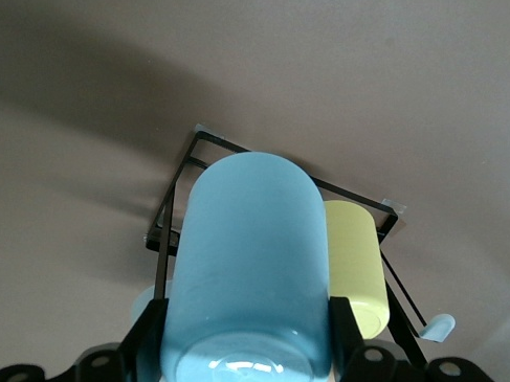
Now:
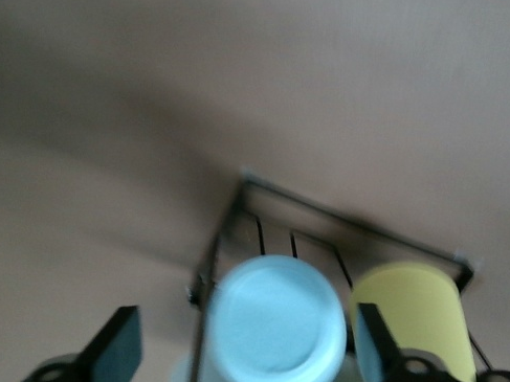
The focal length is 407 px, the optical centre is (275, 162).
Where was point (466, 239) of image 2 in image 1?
[392, 187]
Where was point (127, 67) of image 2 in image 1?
[83, 22]
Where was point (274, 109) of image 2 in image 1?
[226, 68]
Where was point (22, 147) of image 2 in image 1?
out of view
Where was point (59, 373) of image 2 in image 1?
on the gripper
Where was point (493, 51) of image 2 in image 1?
[419, 23]
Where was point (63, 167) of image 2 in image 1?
[18, 119]
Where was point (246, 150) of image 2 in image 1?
[199, 105]
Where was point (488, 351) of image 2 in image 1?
[407, 283]
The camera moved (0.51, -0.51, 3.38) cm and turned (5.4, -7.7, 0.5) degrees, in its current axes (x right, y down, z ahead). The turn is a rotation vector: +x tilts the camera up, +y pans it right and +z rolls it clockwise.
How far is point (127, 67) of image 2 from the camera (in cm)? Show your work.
In image 1: (83, 22)
Lens distortion: small
With the camera's turn undone = (83, 22) rotated by (-5.4, 7.7, -0.5) degrees = (149, 71)
Shift in x = 149 − 127 = 22 px
Pixels from centre = 149 − 275 = -126 px
Depth = (focal length × move right − pixels from centre × move ahead) ÷ shift = (407 × 0.51 − (-126) × 3.38) ÷ 22 = (207.57 − (-425.88)) ÷ 22 = 633.45 ÷ 22 = 28.8 cm
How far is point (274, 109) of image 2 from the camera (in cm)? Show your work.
In image 1: (226, 68)
Lens distortion: small
With the camera's turn undone = (226, 68) rotated by (-5.4, 7.7, -0.5) degrees = (281, 108)
Shift in x = 281 − 274 = 7 px, too small to triangulate
Depth by eye ≈ 30.9 cm
